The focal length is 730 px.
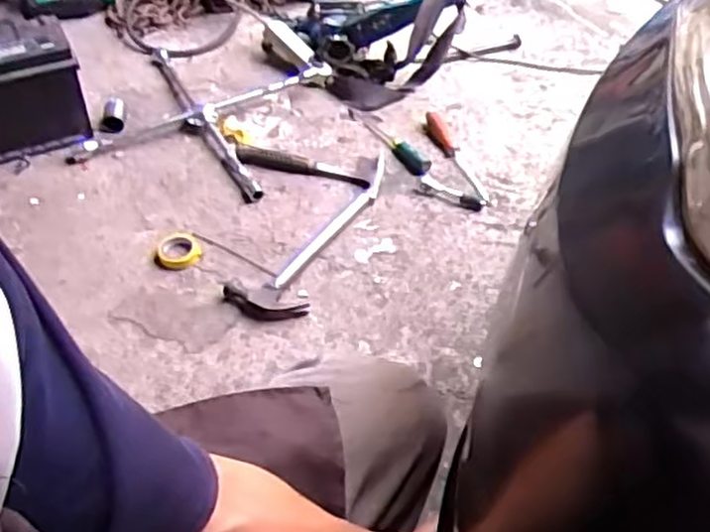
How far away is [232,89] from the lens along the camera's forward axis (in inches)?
63.16

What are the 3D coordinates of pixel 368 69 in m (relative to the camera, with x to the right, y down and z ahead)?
(0.030, -0.445, 1.657)

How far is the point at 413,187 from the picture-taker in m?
1.407

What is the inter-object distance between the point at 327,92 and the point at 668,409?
48.73 inches

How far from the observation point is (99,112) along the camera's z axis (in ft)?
4.851

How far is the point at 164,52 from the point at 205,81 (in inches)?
4.35

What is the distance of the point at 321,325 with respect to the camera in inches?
45.37

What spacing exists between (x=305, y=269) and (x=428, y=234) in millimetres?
248

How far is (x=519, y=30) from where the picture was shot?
1.948 m

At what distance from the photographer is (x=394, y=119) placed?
5.150 ft

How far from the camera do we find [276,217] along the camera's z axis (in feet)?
4.311

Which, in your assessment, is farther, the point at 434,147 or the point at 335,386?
the point at 434,147

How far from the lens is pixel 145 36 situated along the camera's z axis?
66.42 inches

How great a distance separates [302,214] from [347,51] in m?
0.534

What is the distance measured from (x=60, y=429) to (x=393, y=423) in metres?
0.377

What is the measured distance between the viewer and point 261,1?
1.824 m

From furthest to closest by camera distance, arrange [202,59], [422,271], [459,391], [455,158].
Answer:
[202,59]
[455,158]
[422,271]
[459,391]

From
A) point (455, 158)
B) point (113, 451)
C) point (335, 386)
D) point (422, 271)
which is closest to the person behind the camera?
point (113, 451)

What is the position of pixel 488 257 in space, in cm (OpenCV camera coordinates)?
(23.5, -1.5, 128.1)

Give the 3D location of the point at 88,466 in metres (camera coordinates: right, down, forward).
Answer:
(-0.125, 0.094, 0.343)

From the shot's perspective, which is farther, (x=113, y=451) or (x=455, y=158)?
(x=455, y=158)

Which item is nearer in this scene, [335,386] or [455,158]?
[335,386]

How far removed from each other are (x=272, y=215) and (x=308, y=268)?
0.522ft
